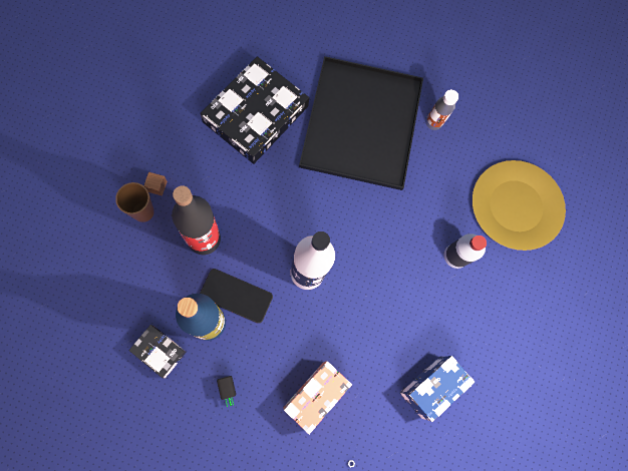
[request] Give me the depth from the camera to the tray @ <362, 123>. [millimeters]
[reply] 1235 mm.
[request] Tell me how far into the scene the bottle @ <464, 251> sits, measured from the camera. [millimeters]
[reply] 1075 mm.
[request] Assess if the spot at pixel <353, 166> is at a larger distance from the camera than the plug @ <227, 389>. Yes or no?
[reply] Yes.
